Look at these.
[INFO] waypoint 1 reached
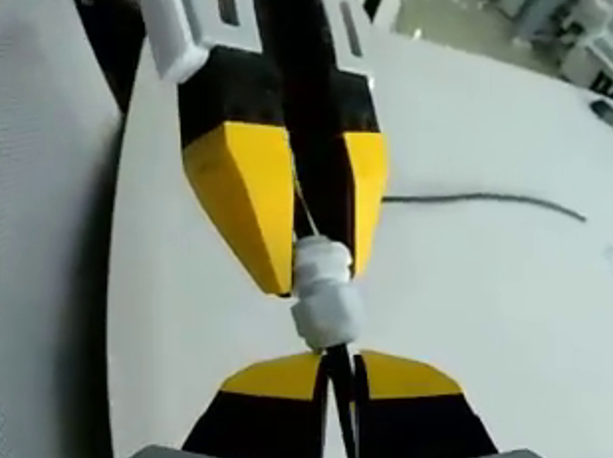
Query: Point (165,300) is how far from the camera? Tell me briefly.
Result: Point (165,300) appears at a camera distance of 27.7 cm.
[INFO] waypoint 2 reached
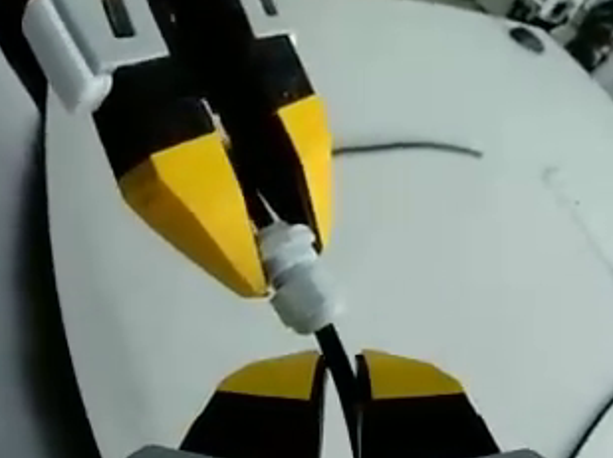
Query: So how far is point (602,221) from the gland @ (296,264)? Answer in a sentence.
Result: Point (602,221) and the gland @ (296,264) sit about 57.2 cm from each other.
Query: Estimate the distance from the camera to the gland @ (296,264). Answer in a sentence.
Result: The image puts the gland @ (296,264) at a depth of 11.6 cm.
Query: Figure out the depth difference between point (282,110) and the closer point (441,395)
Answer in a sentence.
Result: Measured from the camera, point (282,110) sits behind point (441,395) by 3.9 cm.
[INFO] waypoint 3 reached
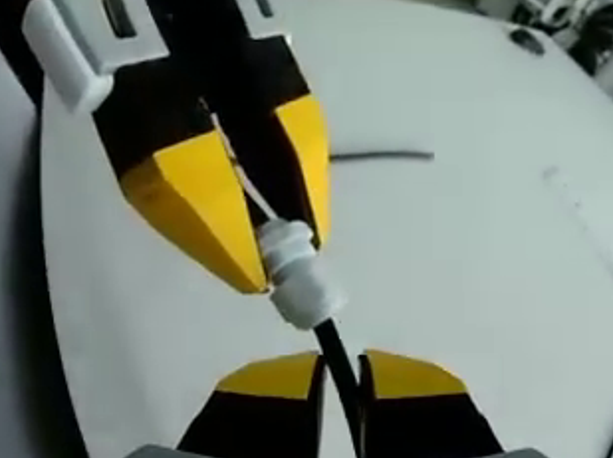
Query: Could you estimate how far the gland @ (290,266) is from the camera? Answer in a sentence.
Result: The distance between the lens and the gland @ (290,266) is 11.7 cm.
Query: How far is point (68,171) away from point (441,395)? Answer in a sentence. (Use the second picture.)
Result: Measured in 3D, the distance from point (68,171) to point (441,395) is 31.5 cm.
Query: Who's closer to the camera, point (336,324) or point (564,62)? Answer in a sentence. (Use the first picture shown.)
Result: Between point (564,62) and point (336,324), the nearer to the camera turns out to be point (336,324).
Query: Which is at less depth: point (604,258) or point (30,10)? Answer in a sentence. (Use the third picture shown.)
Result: Between point (30,10) and point (604,258), the nearer to the camera turns out to be point (30,10).
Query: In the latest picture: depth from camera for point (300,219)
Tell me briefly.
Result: The depth of point (300,219) is 13.0 cm.
